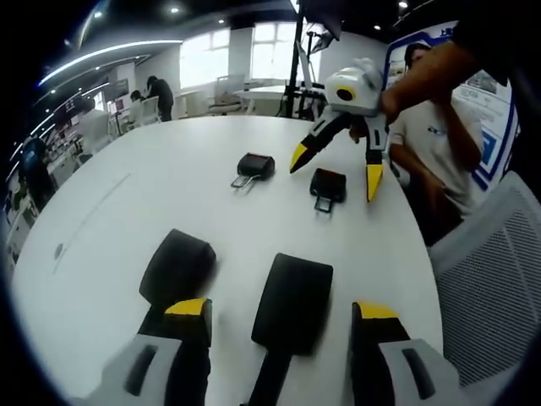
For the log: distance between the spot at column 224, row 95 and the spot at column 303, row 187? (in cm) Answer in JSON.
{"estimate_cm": 261.8}
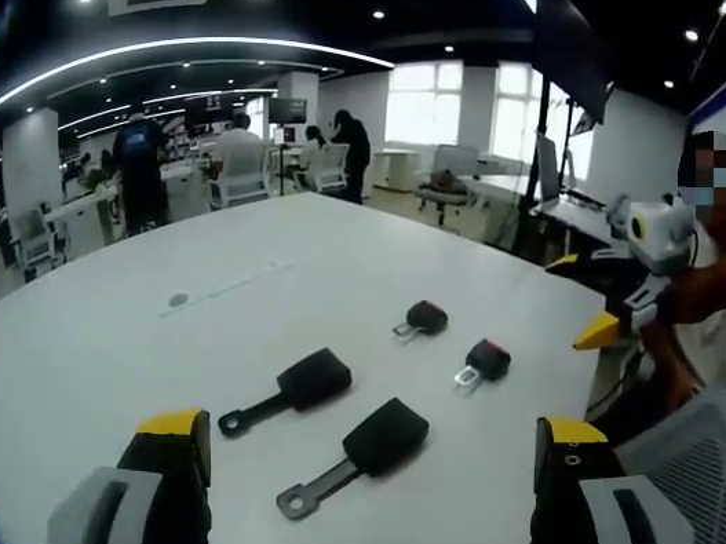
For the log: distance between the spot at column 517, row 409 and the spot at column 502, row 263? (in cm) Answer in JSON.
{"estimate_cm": 44.1}
